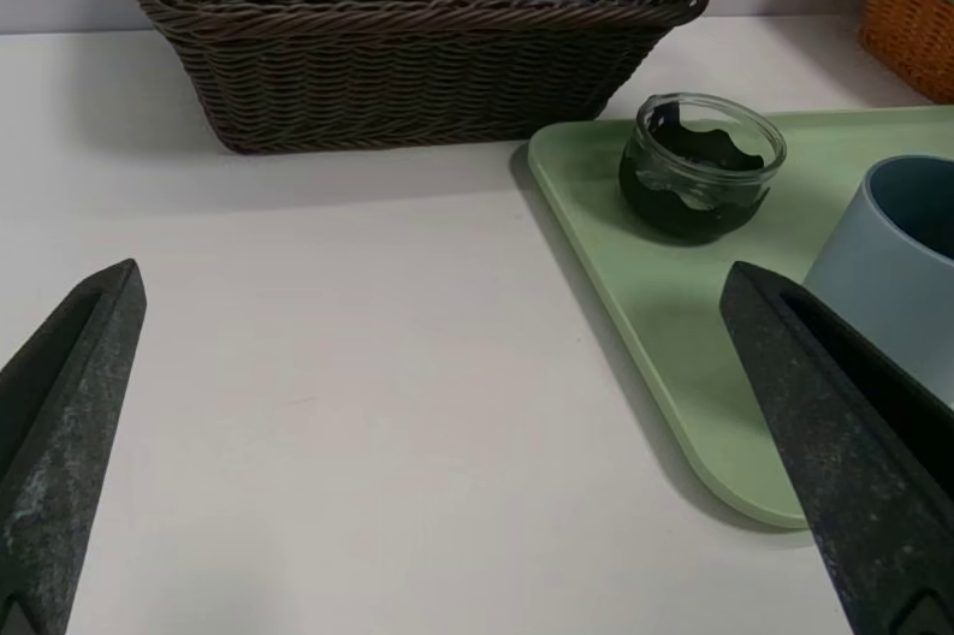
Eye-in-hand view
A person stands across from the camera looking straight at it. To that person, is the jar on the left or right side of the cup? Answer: right
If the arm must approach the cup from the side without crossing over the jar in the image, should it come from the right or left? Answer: right
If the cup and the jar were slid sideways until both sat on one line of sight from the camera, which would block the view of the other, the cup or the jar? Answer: the cup
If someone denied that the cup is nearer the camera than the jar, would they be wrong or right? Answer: wrong
